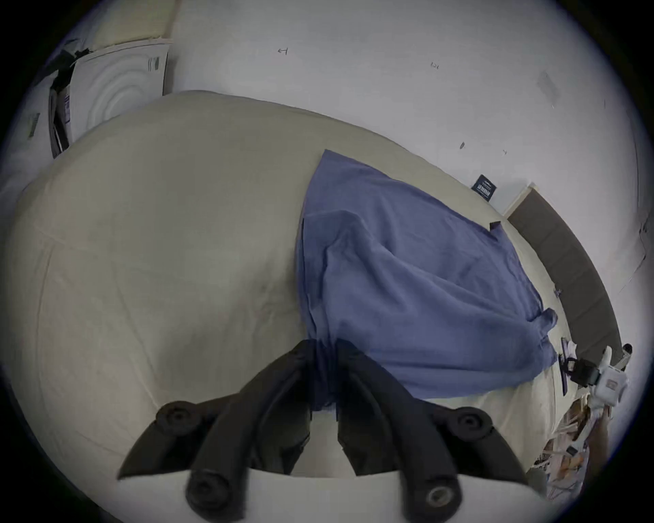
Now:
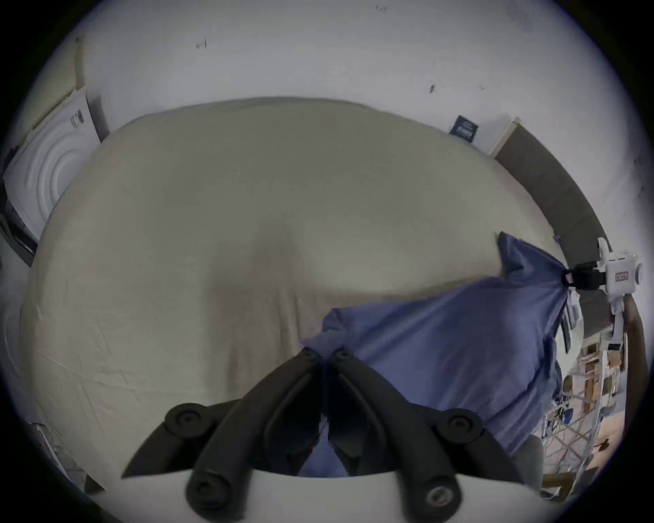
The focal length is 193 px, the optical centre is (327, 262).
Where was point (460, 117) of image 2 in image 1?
[481, 176]
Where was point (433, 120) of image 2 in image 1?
[458, 174]
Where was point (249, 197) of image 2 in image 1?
[311, 162]
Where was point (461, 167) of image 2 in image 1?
[478, 212]
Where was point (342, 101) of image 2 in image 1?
[384, 138]
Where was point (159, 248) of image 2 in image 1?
[216, 163]
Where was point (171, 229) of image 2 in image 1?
[233, 156]
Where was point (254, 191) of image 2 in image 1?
[316, 160]
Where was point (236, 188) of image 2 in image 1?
[300, 153]
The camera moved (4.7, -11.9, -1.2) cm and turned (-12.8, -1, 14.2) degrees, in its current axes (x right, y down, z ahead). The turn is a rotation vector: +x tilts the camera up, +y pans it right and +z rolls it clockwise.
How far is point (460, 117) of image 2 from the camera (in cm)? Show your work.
Match in image 1: (481, 176)
Lens distortion: too large to triangulate
Estimated depth ≈ 66.6 cm
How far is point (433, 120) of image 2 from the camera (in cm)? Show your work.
Match in image 1: (458, 174)
Lens distortion: too large to triangulate
Estimated depth ≈ 70.0 cm
